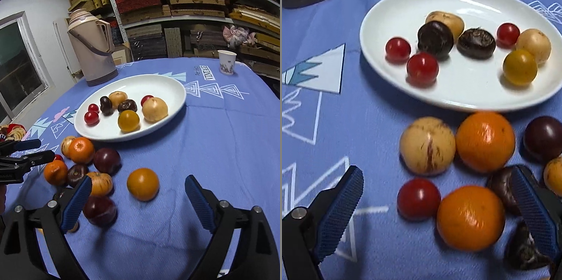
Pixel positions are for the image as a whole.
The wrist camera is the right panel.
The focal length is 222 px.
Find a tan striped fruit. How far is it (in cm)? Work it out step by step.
Position in the image: (427, 145)
Opposite edges: (399, 146), (455, 146)
Size in the image = 455 - 399 = 56 px
Real size ~ 4.2 cm
Depth = focal length * real size / size in the image = 222 * 4.2 / 56 = 16.7 cm
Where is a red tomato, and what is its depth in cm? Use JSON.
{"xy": [418, 199], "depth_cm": 13.8}
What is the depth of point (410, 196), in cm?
13.9
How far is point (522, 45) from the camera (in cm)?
23.8
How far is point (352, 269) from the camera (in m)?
0.121
